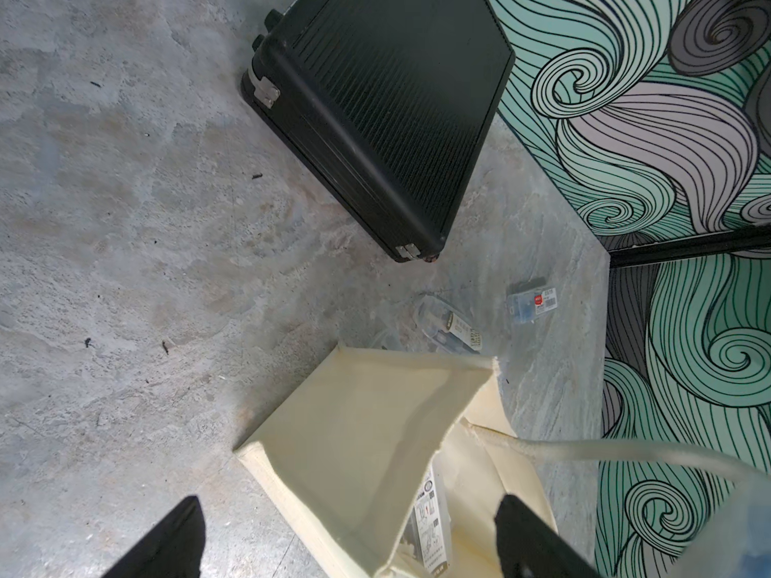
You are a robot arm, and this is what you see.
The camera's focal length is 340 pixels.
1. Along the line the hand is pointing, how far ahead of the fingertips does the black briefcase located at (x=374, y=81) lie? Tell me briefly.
268 mm ahead.
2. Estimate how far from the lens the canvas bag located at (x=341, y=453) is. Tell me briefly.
Estimated at 202 mm.
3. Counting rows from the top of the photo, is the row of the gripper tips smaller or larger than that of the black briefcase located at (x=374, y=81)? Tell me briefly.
The row number is larger for the gripper tips.
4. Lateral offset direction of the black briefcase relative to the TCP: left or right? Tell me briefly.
Right.
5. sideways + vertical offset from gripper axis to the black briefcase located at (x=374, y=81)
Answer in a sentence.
Go 21 mm to the right and 119 mm up.
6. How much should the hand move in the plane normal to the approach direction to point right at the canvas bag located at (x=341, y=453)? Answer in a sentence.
The in-plane displacement from the gripper axis to the canvas bag located at (x=341, y=453) amounts to 5 mm to the left and 73 mm down.
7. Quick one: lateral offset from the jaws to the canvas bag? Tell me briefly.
5 mm to the left or so.
